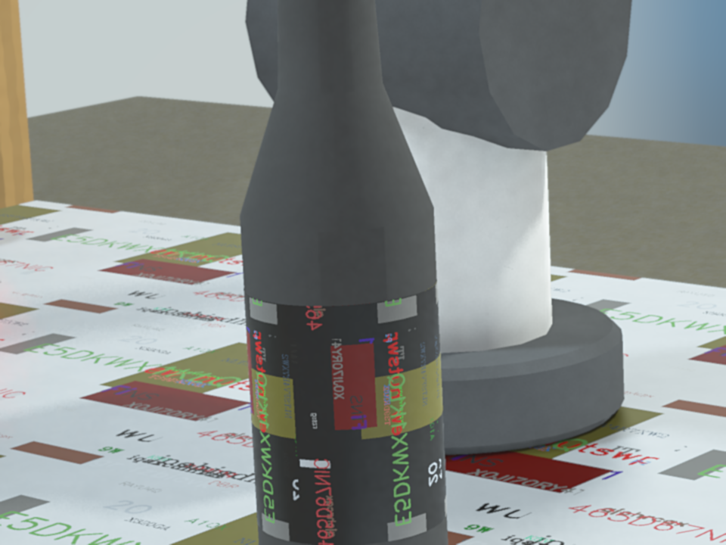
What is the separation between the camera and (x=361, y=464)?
79.2 centimetres

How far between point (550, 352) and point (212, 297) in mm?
327

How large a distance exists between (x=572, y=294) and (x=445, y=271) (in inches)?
10.42

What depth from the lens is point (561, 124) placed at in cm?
103.3

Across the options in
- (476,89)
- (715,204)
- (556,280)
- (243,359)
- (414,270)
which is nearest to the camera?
(414,270)

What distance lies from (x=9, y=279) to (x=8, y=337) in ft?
0.45

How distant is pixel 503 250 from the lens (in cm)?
104.5

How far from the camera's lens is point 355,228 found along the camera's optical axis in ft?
2.55

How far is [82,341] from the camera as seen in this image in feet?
4.10

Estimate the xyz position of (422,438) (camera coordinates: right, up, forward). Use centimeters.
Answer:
(1.8, -5.1, 80.1)

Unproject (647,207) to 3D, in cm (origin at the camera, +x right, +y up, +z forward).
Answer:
(61.5, 14.1, 564.3)

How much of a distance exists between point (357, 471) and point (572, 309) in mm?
335

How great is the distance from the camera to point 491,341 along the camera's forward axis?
3.444 feet

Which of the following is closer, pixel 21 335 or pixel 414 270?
pixel 414 270

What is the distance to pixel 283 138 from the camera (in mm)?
786

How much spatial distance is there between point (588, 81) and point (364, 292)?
11.47 inches

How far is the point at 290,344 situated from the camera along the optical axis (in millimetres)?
788

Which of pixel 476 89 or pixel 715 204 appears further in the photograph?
pixel 715 204

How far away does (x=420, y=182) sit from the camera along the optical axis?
79.8cm

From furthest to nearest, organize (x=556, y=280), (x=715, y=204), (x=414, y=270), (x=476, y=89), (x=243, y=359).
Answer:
(x=715, y=204), (x=556, y=280), (x=243, y=359), (x=476, y=89), (x=414, y=270)

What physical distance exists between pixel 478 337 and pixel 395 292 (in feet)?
0.87

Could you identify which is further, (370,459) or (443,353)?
(443,353)

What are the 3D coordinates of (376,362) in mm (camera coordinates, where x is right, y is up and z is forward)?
(4, -27, 787)
